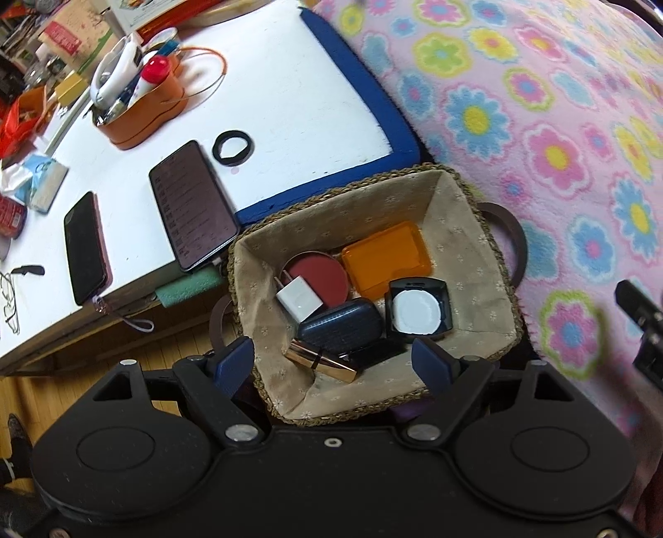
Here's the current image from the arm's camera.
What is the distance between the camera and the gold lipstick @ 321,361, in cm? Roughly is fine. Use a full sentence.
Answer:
Seen from the camera, the gold lipstick @ 321,361 lies at a depth of 29 cm.
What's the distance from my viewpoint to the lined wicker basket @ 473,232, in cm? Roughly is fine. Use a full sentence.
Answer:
The lined wicker basket @ 473,232 lies at roughly 26 cm from the camera.
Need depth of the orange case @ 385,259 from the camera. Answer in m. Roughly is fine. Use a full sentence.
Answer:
In this image, the depth of the orange case @ 385,259 is roughly 0.33 m.
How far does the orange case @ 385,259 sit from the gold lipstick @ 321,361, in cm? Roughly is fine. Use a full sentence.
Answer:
The Euclidean distance from the gold lipstick @ 321,361 to the orange case @ 385,259 measures 13 cm.
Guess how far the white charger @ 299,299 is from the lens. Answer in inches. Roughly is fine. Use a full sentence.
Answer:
The white charger @ 299,299 lies at roughly 12 in from the camera.
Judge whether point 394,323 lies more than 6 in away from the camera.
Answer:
yep
